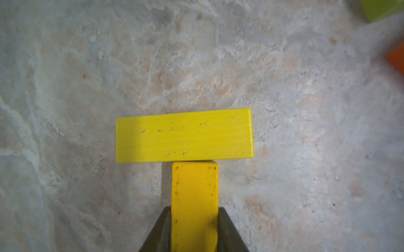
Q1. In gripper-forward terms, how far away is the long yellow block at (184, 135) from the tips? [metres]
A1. 0.013 m.

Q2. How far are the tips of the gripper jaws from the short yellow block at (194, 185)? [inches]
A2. 1.0 in.

